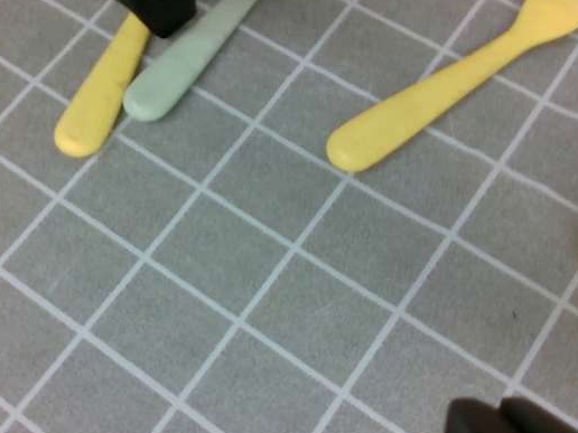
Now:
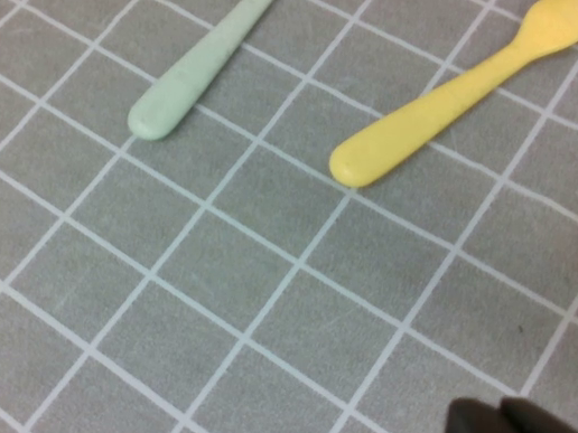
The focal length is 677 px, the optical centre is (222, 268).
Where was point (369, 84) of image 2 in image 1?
[366, 69]
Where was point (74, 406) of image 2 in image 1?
[67, 388]
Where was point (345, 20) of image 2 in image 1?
[344, 4]
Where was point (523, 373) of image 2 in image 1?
[516, 358]
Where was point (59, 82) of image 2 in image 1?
[54, 61]
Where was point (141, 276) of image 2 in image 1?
[135, 259]
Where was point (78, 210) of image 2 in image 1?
[72, 192]
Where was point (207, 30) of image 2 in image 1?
[205, 12]
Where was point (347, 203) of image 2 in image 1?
[344, 187]
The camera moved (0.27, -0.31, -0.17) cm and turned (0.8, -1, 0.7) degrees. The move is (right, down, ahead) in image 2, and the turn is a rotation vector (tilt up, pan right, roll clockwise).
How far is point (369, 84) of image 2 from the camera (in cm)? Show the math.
In image 1: (366, 69)
Lens distortion: small
With the camera's turn undone = (366, 69) rotated by (-0.8, 1, -0.7) degrees = (375, 77)
Shift in y = 77 - 84 = -7 px, too small to triangulate
Depth ~ 30.0 cm
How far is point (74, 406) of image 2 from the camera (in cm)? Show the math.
In image 1: (67, 388)
Lens distortion: small
With the camera's turn undone = (67, 388) rotated by (-0.8, 1, -0.7) degrees = (81, 399)
Shift in x = 81 - 74 = 7 px, too small to triangulate
Depth ~ 25.7 cm
